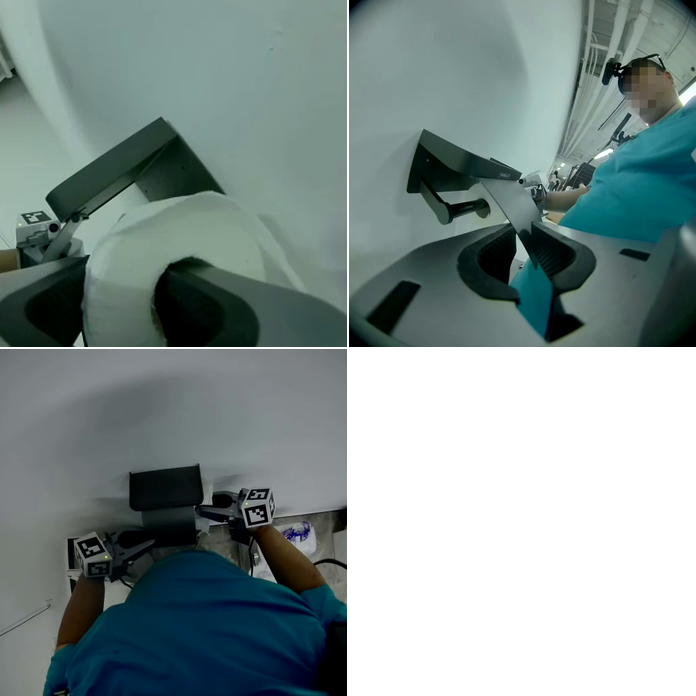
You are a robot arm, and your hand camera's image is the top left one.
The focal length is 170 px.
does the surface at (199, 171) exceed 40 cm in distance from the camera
No

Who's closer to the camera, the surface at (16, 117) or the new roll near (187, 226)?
The new roll near (187, 226)

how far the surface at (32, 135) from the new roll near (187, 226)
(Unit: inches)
Around 59.4 in

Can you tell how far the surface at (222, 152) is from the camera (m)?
Around 0.119 m

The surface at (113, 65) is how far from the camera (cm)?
Around 14.1 cm

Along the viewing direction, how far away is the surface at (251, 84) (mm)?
Around 78 mm

